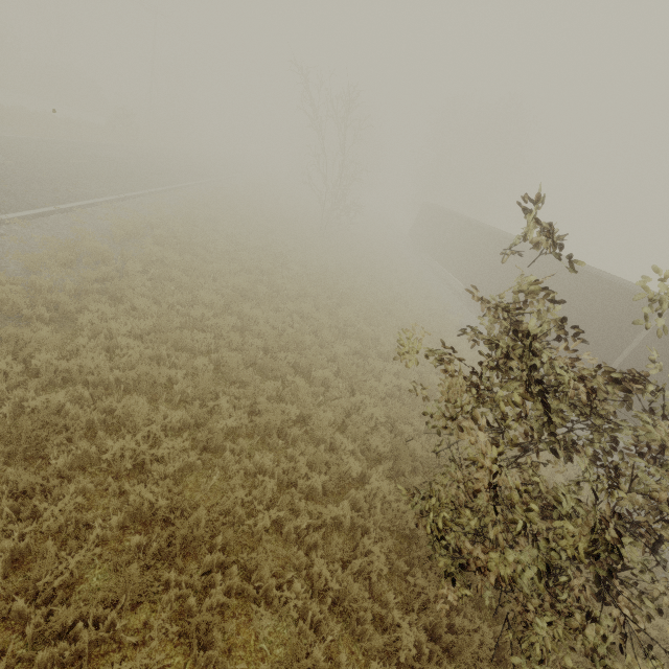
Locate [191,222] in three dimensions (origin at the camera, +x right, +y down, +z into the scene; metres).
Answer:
(-6.75, -5.32, 15.83)

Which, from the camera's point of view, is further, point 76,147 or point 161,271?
point 76,147

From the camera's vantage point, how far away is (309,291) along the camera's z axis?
1420cm

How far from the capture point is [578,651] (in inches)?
223

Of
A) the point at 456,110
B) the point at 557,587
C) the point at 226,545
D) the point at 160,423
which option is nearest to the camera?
the point at 557,587

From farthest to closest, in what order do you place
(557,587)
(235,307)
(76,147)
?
(76,147) > (235,307) > (557,587)

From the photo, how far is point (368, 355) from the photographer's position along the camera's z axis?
1175 centimetres

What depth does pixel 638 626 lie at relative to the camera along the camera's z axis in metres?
3.38

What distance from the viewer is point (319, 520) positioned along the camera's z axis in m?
5.47

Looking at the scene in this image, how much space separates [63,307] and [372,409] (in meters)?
7.57

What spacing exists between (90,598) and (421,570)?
4803 mm

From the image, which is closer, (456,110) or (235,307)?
(235,307)

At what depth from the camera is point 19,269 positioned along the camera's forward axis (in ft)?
27.9

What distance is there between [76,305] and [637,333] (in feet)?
53.7

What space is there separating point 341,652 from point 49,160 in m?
22.0

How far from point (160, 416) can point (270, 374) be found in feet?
9.97

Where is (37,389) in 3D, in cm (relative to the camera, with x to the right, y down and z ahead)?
(-514, 95, 579)

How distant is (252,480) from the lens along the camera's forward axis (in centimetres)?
611

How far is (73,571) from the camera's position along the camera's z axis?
3.80 meters

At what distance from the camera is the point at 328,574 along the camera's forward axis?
4664 mm

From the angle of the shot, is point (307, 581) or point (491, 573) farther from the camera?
point (307, 581)
